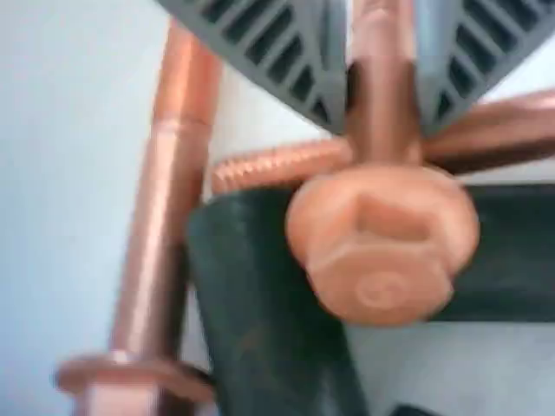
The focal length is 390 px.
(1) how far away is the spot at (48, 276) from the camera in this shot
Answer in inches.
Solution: Its depth is about 6 inches.
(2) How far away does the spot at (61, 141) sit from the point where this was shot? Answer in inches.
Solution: Roughly 5 inches.
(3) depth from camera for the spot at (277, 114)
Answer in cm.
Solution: I'd estimate 12 centimeters.
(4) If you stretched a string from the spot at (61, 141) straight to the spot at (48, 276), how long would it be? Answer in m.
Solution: Roughly 0.05 meters.
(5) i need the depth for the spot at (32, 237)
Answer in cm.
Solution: That's 14 centimeters.
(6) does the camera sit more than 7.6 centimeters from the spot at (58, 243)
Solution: yes
